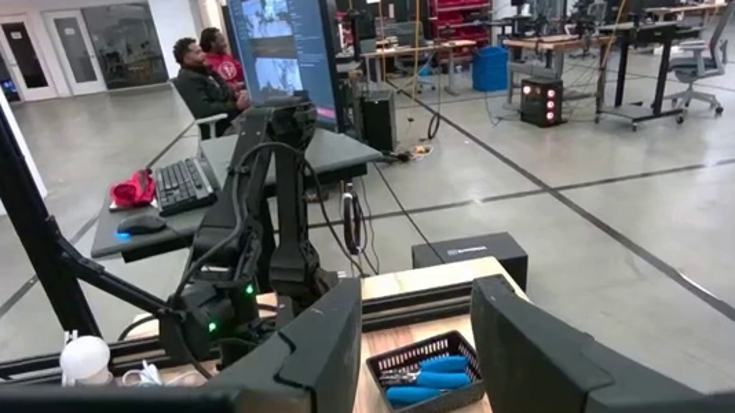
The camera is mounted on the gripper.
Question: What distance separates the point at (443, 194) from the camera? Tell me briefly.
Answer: Close to 3.59 m.

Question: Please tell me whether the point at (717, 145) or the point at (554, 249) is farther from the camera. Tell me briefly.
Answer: The more distant is the point at (717, 145).

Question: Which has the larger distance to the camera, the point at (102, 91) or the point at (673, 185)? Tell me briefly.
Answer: The point at (102, 91), by depth.

